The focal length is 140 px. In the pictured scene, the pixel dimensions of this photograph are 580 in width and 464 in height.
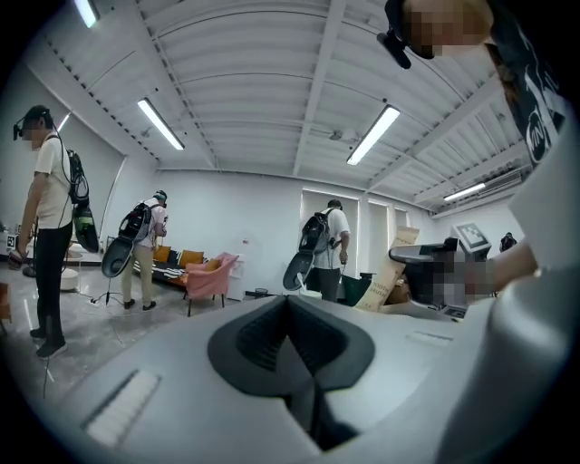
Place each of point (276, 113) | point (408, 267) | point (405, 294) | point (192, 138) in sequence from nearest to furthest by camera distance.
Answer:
point (408, 267), point (276, 113), point (192, 138), point (405, 294)

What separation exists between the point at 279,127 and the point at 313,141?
0.628 m

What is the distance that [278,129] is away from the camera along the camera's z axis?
192.8 cm

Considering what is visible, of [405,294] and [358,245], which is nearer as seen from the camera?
[405,294]

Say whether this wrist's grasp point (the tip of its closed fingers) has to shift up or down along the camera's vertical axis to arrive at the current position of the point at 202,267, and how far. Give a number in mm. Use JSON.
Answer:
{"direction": "down", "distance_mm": 576}

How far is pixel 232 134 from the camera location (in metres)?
2.072

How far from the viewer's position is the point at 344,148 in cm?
214.7

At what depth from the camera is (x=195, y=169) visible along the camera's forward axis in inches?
111.62

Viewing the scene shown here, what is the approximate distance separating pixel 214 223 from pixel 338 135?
111.90 inches

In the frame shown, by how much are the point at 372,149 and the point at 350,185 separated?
42.49 inches

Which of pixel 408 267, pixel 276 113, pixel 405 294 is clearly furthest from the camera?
pixel 405 294

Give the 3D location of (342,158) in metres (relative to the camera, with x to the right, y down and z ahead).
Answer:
(1.118, -1.394, 2.419)

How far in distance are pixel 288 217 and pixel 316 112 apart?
6.714 feet

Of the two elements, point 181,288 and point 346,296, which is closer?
point 181,288

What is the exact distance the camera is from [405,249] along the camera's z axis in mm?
201

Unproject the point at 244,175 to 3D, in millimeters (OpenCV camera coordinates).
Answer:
(-987, -1270, 3072)

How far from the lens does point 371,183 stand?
2.943 metres

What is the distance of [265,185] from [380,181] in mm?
2631

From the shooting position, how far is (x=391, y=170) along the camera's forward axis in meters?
2.243

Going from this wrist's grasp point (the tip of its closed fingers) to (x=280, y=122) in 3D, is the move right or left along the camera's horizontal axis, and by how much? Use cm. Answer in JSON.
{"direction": "left", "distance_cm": 8.5}

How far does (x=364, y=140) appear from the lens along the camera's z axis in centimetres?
152.7

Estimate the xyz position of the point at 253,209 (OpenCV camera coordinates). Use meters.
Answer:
(-0.715, -0.413, 2.964)

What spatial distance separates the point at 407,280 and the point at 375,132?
78.19 inches

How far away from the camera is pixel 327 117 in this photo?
1594 millimetres

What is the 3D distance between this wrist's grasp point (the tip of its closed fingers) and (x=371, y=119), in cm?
240.9

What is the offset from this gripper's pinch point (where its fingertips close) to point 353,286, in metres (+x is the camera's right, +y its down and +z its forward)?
(1.299, 1.069, 2.231)

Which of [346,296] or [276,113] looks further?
[346,296]
